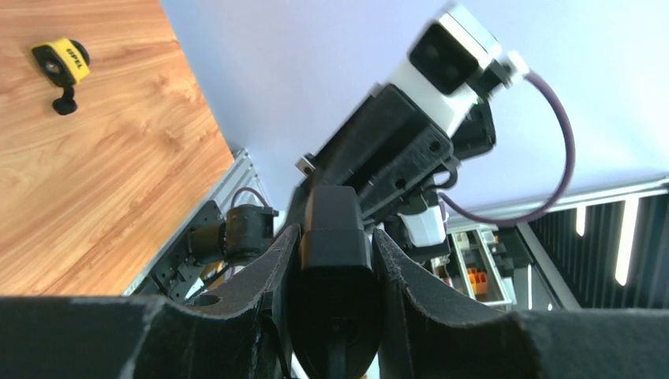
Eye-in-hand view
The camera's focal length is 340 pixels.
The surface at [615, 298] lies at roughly 3334 mm from the camera.
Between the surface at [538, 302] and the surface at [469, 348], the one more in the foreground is the surface at [469, 348].
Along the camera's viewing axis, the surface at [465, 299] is 74 mm out.
